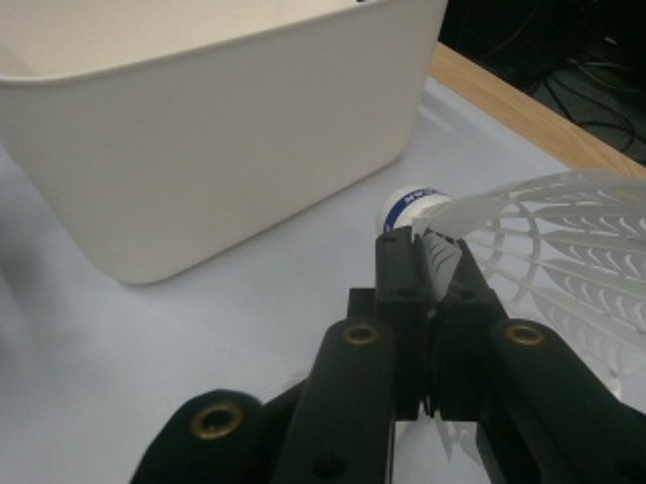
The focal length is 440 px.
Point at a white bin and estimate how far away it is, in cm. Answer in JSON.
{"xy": [196, 130], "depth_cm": 19.7}
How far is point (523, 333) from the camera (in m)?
0.073
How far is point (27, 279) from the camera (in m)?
0.259
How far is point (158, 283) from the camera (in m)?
0.268
